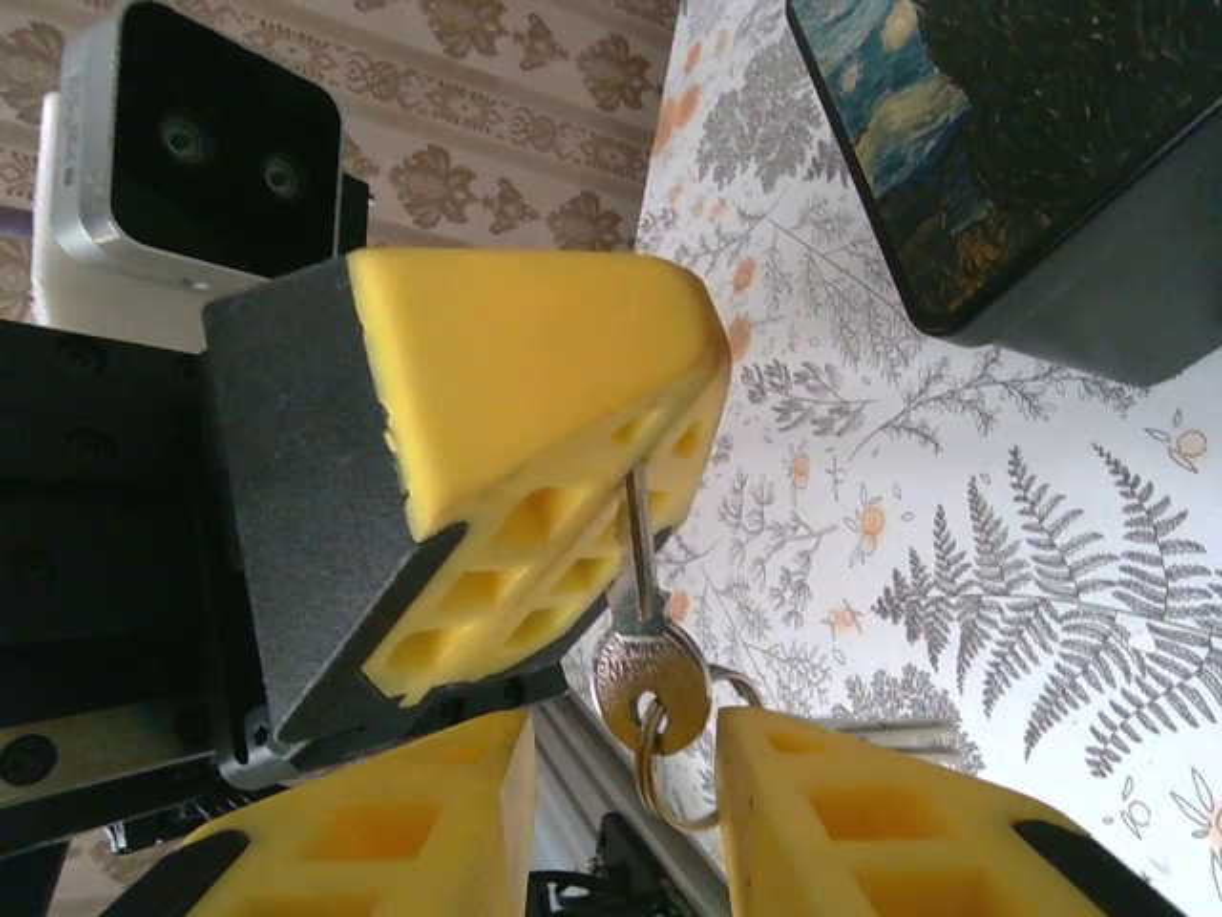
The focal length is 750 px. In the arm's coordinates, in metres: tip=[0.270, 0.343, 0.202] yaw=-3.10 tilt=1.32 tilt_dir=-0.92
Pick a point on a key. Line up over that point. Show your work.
Key: pixel (642, 658)
Spot straight below the gripper: (632, 742)
Offset right in the picture: about 0.006 m
Offset up in the picture: about 0.009 m
Picture right, in the arm's axes = (cos(yaw), sin(yaw)) = (cos(-3.10), sin(-3.10)) = (-0.999, -0.042)
Picture up, in the arm's axes = (-sin(yaw), cos(yaw)) = (0.042, -0.999)
Move = offset right * picture right + offset up * picture up = 0.006 * (-0.999, -0.042) + 0.009 * (0.042, -0.999) = (-0.006, -0.009) m
Goal = tip + move = (0.270, 0.343) + (-0.006, -0.009) = (0.264, 0.334) m
Distance to move = sqrt((-0.006)^2 + (-0.009)^2) = 0.011 m
Lined up already (within 0.02 m)? 0.011 < 0.02, so yes
